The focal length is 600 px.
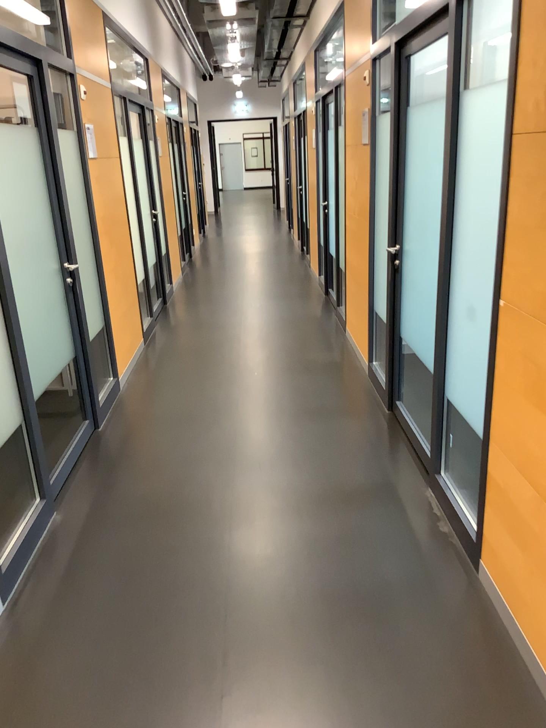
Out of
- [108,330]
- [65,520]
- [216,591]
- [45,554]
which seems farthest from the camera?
[108,330]

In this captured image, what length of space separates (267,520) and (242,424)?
3.40ft

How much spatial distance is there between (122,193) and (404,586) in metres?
3.62

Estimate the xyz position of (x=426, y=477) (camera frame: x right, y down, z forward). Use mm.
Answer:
(760, 598, 2965)

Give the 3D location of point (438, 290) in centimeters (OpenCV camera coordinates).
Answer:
(71, -28, 257)

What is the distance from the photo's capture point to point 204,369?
4633 millimetres

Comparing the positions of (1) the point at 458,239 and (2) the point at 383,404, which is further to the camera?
(2) the point at 383,404

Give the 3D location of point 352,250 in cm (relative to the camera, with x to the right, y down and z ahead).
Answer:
(62, -81, 464)

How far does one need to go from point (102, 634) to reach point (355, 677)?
88cm

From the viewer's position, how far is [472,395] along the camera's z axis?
232cm

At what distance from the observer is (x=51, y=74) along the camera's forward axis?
124 inches

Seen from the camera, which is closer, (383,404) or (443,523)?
(443,523)

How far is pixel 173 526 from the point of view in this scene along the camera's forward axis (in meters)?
2.70

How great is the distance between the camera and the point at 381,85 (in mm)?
3672

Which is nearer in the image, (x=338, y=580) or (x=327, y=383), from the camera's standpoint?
(x=338, y=580)

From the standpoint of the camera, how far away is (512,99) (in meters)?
1.73

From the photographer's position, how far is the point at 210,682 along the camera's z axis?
1.89 metres

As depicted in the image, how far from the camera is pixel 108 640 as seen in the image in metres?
2.07

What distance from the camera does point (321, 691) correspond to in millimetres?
1838

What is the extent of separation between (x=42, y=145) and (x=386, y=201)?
2.04 m

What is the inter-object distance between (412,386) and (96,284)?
214cm

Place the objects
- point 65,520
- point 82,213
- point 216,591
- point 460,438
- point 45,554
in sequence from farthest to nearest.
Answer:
point 82,213, point 460,438, point 65,520, point 45,554, point 216,591

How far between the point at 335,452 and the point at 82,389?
1.52 metres
